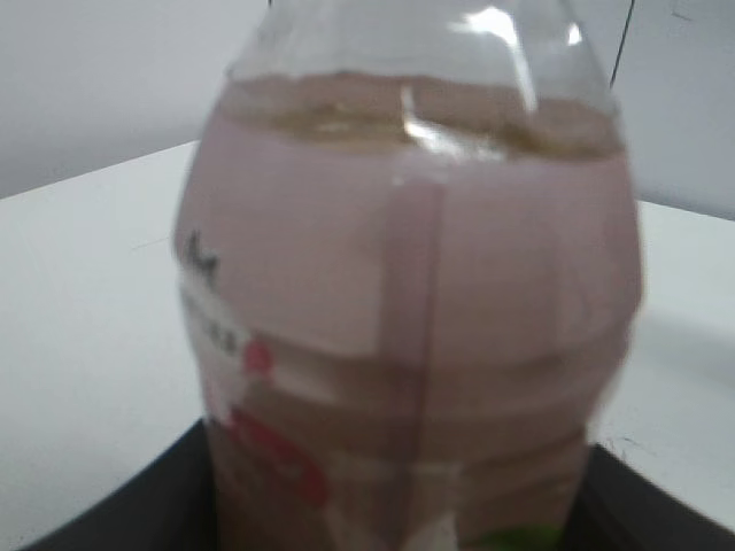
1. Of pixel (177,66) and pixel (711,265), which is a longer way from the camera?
Pixel (177,66).
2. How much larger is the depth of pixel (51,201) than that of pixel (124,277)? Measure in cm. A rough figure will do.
8 cm.
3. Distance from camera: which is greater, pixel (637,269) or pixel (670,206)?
Pixel (670,206).
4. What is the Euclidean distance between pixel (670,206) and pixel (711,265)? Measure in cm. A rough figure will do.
10 cm.
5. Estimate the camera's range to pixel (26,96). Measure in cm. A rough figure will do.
48 cm.
